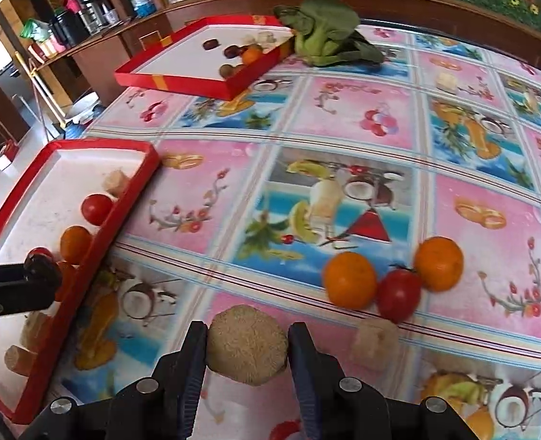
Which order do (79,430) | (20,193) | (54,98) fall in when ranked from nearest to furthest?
(79,430)
(20,193)
(54,98)

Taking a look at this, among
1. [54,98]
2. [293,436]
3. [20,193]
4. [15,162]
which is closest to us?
[293,436]

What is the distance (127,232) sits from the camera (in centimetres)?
24.7

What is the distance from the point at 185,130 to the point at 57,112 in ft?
6.633

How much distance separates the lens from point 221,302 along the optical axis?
0.194 metres

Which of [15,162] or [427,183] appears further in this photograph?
[15,162]

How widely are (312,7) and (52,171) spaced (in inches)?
16.23

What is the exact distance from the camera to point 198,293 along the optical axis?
20.1 centimetres

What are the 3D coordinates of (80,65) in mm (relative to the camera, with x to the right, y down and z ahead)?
(-1033, -917, 1238)

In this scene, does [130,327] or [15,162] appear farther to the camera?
[15,162]

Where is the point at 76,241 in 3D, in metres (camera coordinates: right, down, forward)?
(-0.166, 0.014, 0.213)

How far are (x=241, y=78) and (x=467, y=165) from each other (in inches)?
10.88

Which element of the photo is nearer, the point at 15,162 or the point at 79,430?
the point at 79,430

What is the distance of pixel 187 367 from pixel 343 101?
31.0 cm

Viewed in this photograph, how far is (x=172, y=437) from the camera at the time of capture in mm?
56

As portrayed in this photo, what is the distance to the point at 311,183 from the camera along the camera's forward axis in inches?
9.59

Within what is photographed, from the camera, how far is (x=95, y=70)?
4.190ft

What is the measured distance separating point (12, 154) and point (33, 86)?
1.392 meters

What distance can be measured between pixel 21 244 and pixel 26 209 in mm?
60

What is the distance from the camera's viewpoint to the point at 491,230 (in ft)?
0.631

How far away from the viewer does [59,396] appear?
16.0 centimetres

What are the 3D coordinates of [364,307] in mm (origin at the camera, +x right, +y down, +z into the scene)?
(61, 55, 176)

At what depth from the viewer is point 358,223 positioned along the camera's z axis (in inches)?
8.46
